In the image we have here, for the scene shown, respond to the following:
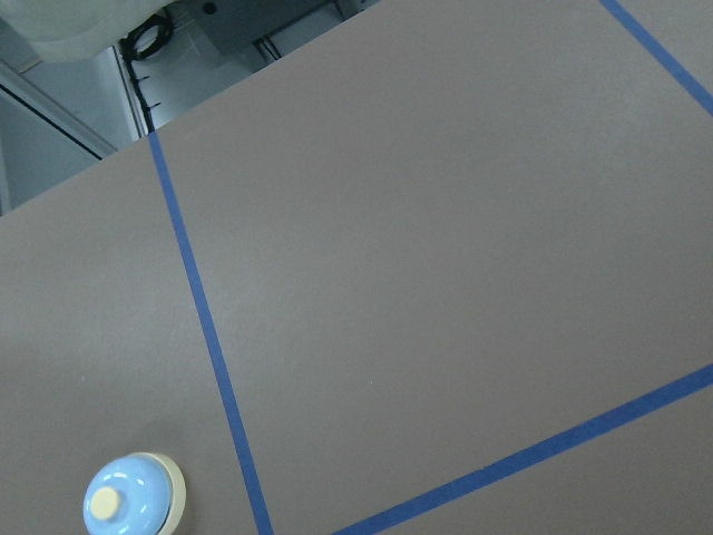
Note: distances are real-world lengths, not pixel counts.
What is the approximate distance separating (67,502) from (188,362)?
0.479 feet

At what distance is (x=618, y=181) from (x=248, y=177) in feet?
0.974

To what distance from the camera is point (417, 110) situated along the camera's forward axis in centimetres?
43.0

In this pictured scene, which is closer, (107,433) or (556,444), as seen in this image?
(556,444)

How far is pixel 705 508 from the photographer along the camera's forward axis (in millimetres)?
290

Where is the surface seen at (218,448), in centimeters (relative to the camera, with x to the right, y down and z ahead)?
(-10.4, 13.5, 38.9)

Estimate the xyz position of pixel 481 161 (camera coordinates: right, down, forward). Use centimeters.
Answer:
(9.6, -8.4, 39.8)

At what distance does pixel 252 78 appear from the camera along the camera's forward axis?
49.5 cm

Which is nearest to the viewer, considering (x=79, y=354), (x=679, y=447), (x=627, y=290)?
(x=679, y=447)

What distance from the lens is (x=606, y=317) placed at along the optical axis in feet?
1.107

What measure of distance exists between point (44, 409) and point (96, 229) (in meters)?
0.169

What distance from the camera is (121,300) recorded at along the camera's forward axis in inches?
18.09

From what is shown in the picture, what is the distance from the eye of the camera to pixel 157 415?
0.413 m

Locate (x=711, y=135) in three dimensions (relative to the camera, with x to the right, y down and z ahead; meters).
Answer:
(0.244, -0.092, 0.354)

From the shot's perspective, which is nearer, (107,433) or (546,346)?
(546,346)

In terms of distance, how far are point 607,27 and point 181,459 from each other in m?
0.470

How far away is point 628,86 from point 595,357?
8.05 inches

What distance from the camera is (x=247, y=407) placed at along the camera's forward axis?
0.393 meters

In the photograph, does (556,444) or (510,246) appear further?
(510,246)

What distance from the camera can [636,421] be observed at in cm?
31.4

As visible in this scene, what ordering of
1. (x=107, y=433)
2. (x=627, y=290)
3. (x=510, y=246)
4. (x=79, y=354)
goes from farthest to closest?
(x=79, y=354)
(x=107, y=433)
(x=510, y=246)
(x=627, y=290)

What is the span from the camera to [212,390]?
0.406 meters

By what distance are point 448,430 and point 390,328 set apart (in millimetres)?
81
